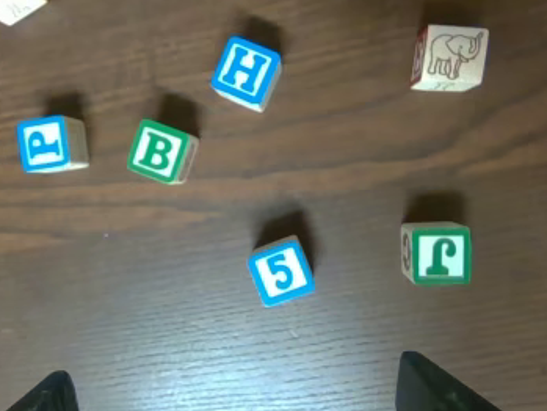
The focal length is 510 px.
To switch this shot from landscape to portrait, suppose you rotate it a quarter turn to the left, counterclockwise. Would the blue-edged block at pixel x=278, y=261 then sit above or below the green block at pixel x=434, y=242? below
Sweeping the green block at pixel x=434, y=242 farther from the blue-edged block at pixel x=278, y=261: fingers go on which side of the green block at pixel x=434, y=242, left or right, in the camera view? left
